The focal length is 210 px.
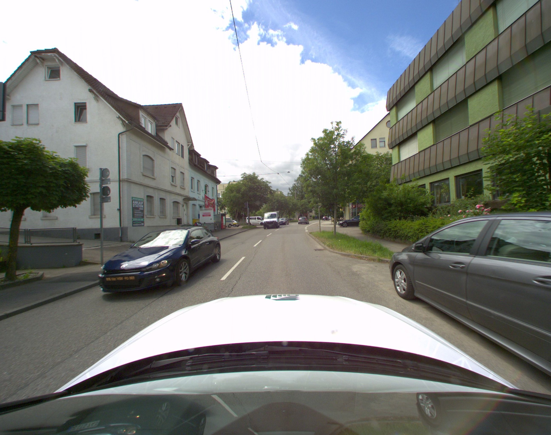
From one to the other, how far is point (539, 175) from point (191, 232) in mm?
9426

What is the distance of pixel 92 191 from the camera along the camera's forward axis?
712 cm

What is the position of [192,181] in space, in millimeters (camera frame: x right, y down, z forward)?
(-10064, -3946, 23919)

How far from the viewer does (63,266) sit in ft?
24.6

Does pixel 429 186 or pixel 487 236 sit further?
pixel 429 186

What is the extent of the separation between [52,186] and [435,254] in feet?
30.7

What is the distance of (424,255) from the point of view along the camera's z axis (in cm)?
316

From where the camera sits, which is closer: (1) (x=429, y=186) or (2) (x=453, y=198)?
(2) (x=453, y=198)

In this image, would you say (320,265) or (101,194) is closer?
(320,265)

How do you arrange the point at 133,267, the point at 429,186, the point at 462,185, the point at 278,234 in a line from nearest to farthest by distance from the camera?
the point at 133,267
the point at 462,185
the point at 429,186
the point at 278,234

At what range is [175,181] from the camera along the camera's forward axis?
64.3ft

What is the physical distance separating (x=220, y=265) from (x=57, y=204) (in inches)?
230

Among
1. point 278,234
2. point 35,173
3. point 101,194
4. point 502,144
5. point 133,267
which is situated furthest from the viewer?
point 278,234

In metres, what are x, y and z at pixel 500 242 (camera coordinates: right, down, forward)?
(2.57, 0.30, 2.39)

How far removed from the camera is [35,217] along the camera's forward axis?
44.0 ft

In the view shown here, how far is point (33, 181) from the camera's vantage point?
18.0 feet

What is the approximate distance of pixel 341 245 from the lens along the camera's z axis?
9.05 meters

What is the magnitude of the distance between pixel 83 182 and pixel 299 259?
7747mm

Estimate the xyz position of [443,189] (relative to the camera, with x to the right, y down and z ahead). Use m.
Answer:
(9.26, -1.47, 11.61)

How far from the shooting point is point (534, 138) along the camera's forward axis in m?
4.60

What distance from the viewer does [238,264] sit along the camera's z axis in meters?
6.61

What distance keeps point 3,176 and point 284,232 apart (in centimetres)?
1744

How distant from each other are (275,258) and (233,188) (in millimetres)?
28528
